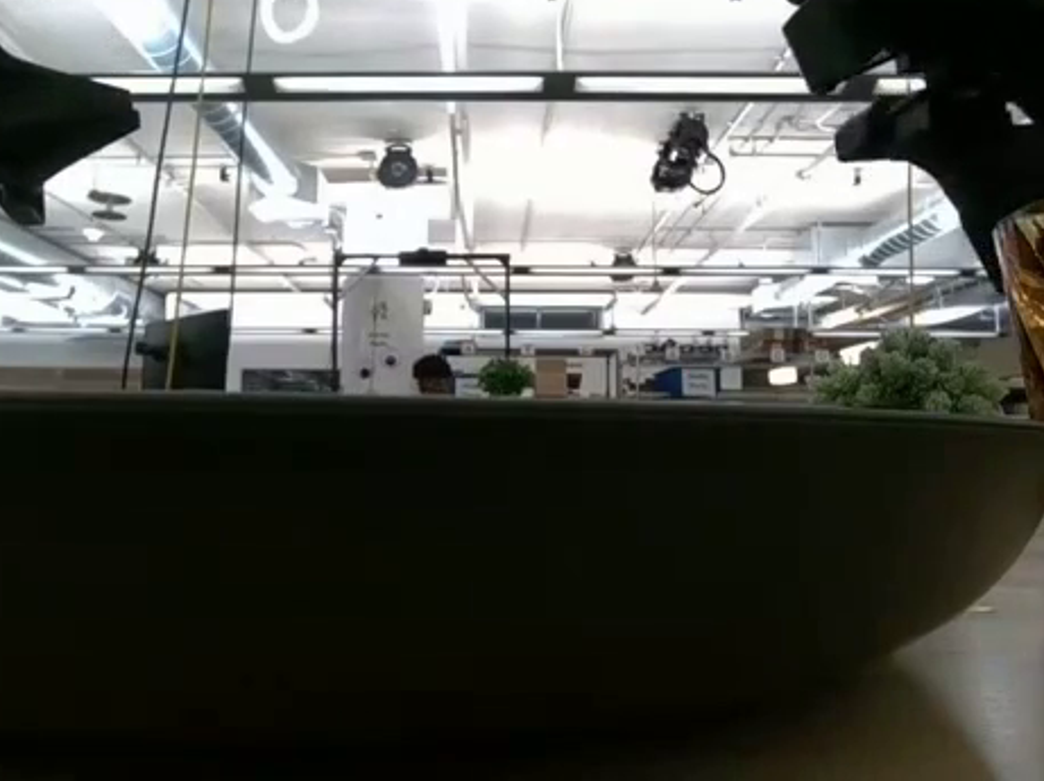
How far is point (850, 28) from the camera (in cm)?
26.2
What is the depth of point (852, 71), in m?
0.29
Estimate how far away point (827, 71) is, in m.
0.28
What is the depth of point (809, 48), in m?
0.29
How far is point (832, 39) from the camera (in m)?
0.27
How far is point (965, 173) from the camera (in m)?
0.30
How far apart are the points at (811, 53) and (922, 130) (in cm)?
6.2
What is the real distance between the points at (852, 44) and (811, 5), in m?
0.02
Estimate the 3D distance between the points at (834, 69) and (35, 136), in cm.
41.7
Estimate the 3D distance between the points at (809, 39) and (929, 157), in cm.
7.8
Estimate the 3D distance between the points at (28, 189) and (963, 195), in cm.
48.8
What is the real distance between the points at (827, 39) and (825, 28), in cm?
0.4
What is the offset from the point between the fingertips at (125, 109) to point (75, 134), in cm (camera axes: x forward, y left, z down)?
0.3, 3.0, 1.4
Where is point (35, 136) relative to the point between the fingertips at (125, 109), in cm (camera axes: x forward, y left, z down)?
0.0, 5.2, 1.6
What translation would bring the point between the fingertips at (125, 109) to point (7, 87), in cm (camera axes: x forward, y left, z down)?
-3.5, 4.6, 0.1
